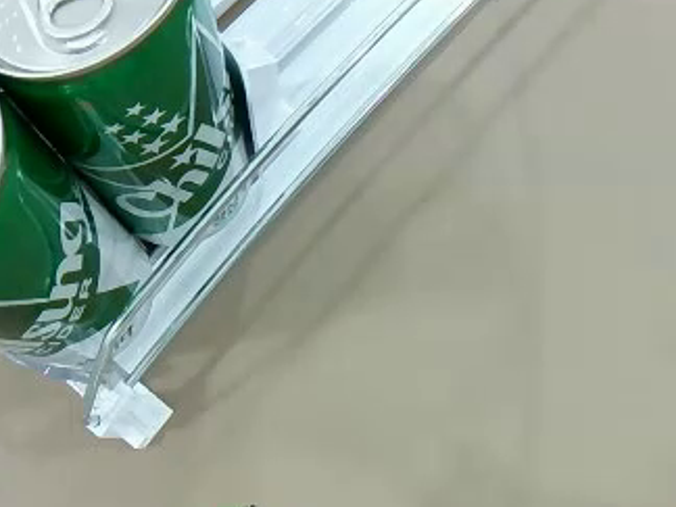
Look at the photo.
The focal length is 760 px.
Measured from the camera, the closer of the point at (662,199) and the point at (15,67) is the point at (15,67).
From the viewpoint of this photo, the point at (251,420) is 10.1 inches away.
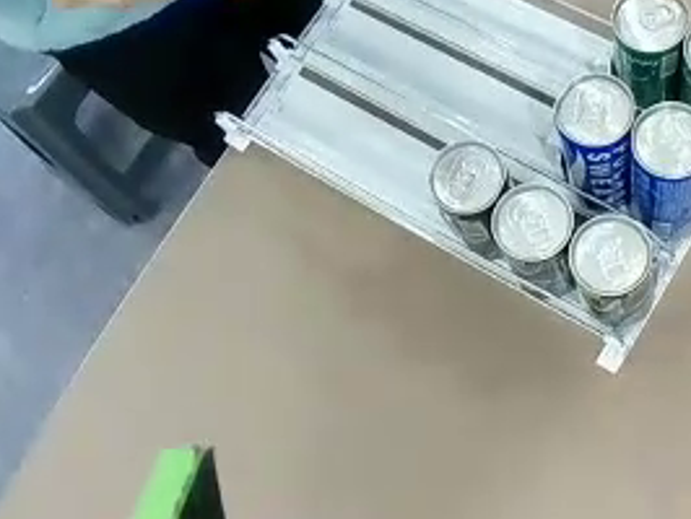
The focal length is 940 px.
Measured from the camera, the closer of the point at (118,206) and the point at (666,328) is the point at (666,328).
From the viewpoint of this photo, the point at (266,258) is 29.9 inches away.
